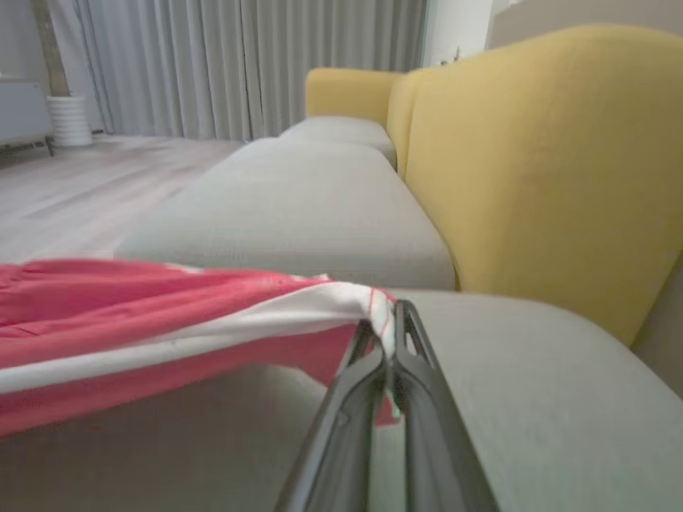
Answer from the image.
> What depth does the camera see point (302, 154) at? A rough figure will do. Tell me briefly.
Relative to the camera, point (302, 154) sits at a depth of 112cm.
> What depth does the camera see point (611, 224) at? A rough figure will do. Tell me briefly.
Relative to the camera, point (611, 224) sits at a depth of 44cm.
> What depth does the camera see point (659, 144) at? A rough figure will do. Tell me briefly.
Relative to the camera, point (659, 144) sits at a depth of 40cm.
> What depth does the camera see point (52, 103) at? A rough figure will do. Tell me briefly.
Relative to the camera, point (52, 103) sits at a depth of 277cm.
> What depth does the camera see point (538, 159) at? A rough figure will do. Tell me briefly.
Relative to the camera, point (538, 159) sits at a depth of 43cm.
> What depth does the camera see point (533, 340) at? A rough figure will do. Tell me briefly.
Relative to the camera, point (533, 340) sits at a depth of 31cm.
